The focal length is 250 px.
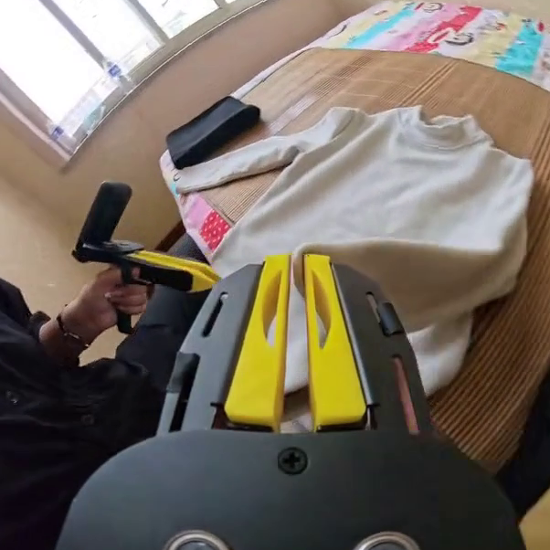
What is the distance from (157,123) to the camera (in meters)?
1.490

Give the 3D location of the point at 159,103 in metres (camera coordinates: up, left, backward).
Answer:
(1.159, 0.816, -1.423)

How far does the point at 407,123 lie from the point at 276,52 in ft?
5.524

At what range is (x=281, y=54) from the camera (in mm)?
1517

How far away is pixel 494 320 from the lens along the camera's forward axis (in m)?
0.314

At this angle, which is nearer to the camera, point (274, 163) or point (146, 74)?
point (274, 163)

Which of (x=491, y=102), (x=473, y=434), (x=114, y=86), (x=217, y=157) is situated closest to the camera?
(x=473, y=434)

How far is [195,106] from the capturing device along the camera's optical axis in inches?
60.11

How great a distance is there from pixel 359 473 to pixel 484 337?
1.367 ft

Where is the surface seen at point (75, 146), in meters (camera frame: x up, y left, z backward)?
(0.862, 1.406, -1.329)

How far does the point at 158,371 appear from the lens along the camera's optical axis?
535 millimetres

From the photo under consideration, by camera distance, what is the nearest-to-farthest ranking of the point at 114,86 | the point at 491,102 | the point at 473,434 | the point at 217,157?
1. the point at 473,434
2. the point at 491,102
3. the point at 217,157
4. the point at 114,86

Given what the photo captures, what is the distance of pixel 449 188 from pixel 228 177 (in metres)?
0.625

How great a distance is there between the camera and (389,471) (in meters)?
0.042

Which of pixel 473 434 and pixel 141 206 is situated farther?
pixel 141 206

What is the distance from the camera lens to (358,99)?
0.699 m

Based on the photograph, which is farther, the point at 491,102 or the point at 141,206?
the point at 141,206

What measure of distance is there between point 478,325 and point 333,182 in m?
0.440

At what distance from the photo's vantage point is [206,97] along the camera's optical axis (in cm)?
152.2

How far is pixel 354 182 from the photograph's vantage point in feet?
1.802

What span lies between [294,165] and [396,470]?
653 mm

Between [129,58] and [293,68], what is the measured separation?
126.7 centimetres

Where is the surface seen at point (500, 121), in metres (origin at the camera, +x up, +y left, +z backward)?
(0.393, -0.580, -0.423)
